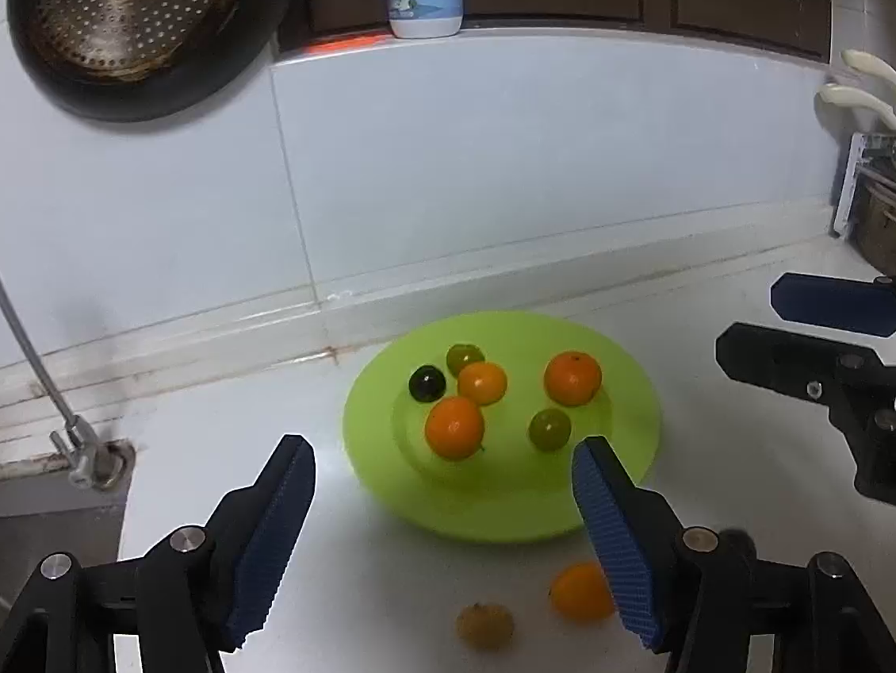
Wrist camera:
**For which would a laser rangefinder at the camera measure a shorter light flight time: the orange fruit at pixel (455, 423) or the brownish-yellow round fruit at pixel (486, 627)?
A. the orange fruit
B. the brownish-yellow round fruit**
B

**First claim: the orange fruit at pixel (455, 423) is nearer the camera than the brownish-yellow round fruit at pixel (486, 627). Second claim: the brownish-yellow round fruit at pixel (486, 627) is nearer the camera than the orange fruit at pixel (455, 423). Which is true, the second claim or the first claim?
A. the second claim
B. the first claim**
A

